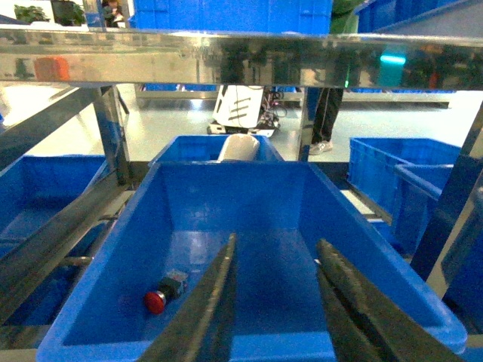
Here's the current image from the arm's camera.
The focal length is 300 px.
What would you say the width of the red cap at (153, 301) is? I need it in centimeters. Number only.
3.8

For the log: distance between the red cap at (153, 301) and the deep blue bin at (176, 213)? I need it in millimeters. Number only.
261

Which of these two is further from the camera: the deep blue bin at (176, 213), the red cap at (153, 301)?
deep blue bin

